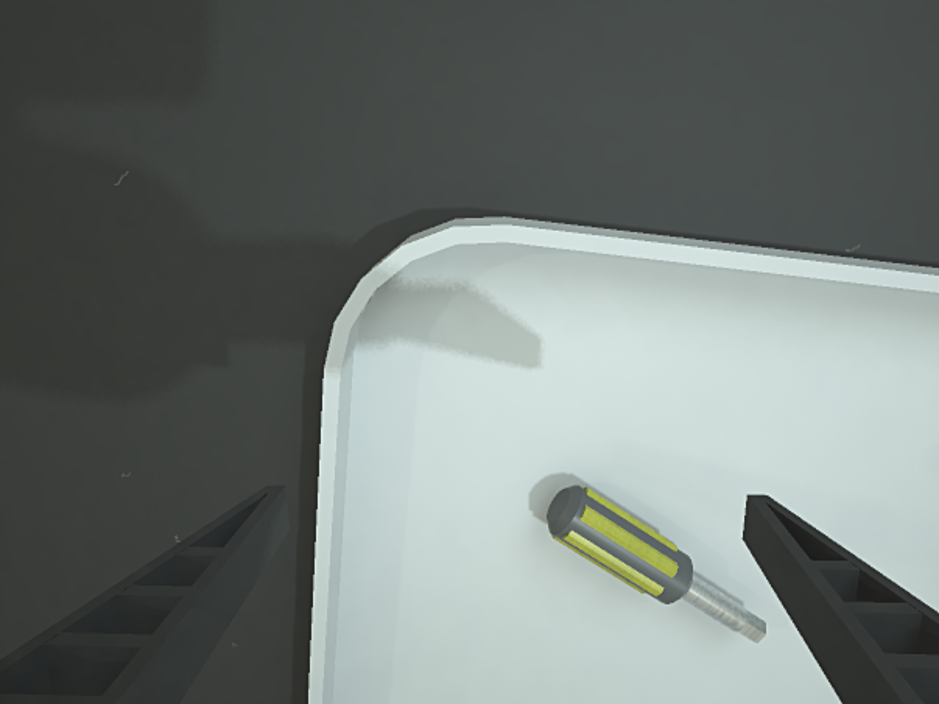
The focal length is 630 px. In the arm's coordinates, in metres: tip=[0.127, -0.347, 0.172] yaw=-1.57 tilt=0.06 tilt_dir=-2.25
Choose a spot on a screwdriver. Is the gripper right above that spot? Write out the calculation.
Screwdriver: at (640, 556)
Where the gripper would land: (503, 377)
Offset right in the image ≈ 0.046 m
Offset up in the image ≈ -0.057 m
Image right, in the arm's axes = (cos(yaw), sin(yaw)) = (cos(-1.57), sin(-1.57)) = (0.001, -1.000)
Image up, in the arm's axes = (-sin(yaw), cos(yaw)) = (1.000, 0.001)
Move = offset right × image right + offset up × image up = 0.046 × (0.001, -1.000) + (-0.057) × (1.000, 0.001) = (-0.057, -0.046) m
New position = tip + move = (0.127, -0.347) + (-0.057, -0.046) = (0.070, -0.393) m
Distance to move = √((-0.057)² + (-0.046)²) = 0.073 m
Lined up (within 0.02 m)? 0.073 ≥ 0.02, so no
